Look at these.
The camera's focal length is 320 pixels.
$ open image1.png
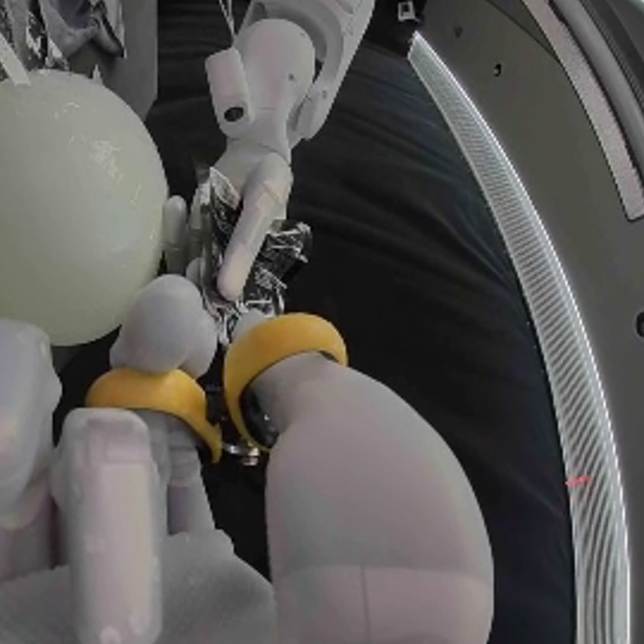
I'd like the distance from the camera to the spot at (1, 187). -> 111 mm
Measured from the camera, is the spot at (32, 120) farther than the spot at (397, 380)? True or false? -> false
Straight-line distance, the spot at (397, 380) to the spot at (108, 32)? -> 1023 mm
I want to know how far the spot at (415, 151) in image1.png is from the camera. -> 1761 mm
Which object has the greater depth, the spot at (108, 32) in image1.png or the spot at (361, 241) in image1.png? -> the spot at (361, 241) in image1.png
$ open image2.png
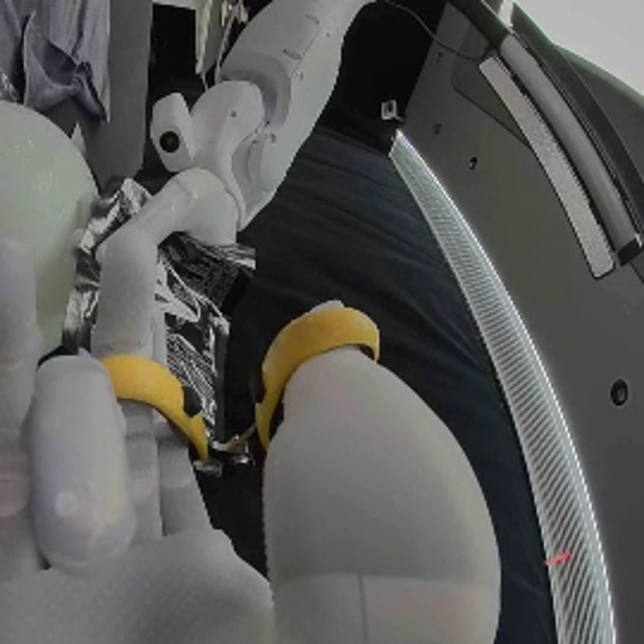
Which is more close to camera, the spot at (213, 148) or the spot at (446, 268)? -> the spot at (213, 148)
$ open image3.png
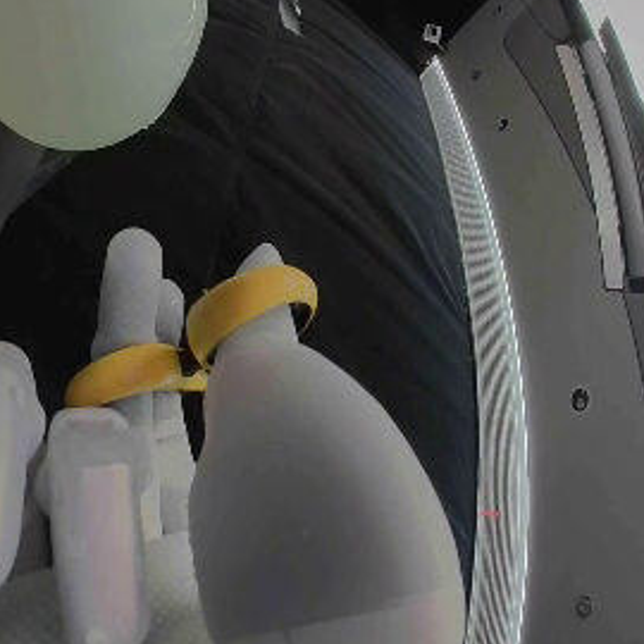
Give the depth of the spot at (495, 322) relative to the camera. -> 1681 mm
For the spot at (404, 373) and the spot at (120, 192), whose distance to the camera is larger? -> the spot at (404, 373)
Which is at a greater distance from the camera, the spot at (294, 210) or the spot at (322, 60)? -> the spot at (322, 60)
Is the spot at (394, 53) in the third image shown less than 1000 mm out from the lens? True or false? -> false
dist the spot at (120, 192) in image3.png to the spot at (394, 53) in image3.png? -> 2545 mm
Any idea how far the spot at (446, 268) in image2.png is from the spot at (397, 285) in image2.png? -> 610 mm
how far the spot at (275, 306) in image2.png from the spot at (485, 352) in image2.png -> 1244 mm
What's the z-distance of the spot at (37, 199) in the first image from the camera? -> 123 mm
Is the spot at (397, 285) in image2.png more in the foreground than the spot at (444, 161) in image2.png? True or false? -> true
